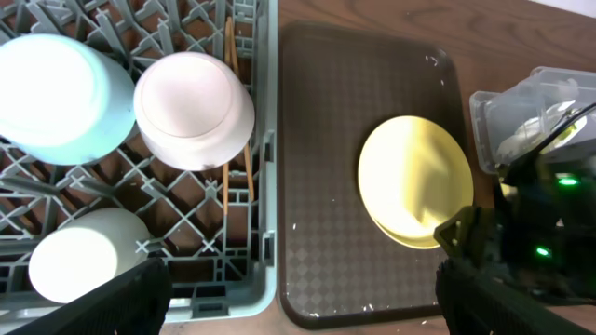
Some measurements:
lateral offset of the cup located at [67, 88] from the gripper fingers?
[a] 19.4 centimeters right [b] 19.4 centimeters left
b
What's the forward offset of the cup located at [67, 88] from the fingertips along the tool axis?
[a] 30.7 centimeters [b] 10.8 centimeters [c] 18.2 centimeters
c
